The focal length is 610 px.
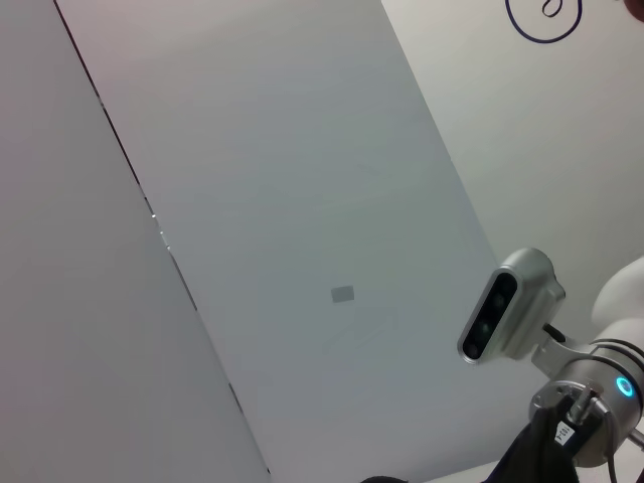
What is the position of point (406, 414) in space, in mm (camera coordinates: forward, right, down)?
(810, 119, 223)

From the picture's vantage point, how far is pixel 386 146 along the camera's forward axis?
78.5 cm

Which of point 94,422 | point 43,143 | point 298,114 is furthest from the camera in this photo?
point 298,114

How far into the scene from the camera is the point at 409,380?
0.805 meters

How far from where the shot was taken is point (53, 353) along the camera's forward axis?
57.6 centimetres

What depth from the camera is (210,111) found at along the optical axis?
831mm

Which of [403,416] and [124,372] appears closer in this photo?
[124,372]

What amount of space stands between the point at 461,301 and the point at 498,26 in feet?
1.362

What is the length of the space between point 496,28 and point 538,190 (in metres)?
0.245

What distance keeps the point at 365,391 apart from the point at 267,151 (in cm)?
34.7

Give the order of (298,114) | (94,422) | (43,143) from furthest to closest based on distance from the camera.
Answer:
(298,114), (43,143), (94,422)

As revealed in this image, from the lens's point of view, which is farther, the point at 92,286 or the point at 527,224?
the point at 527,224

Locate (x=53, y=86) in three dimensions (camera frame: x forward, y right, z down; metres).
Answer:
(0.761, -0.321, -0.195)

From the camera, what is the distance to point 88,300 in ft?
2.138

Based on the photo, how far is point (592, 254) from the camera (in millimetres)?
876

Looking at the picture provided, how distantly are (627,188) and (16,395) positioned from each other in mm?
812

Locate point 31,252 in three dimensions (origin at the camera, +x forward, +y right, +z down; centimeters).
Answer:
(60.3, -27.6, 0.7)

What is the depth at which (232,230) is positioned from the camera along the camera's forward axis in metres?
0.838

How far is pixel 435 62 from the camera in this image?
0.923 metres

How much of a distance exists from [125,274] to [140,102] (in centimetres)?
26.0

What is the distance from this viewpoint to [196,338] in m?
0.825

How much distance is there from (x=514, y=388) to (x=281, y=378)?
305 mm
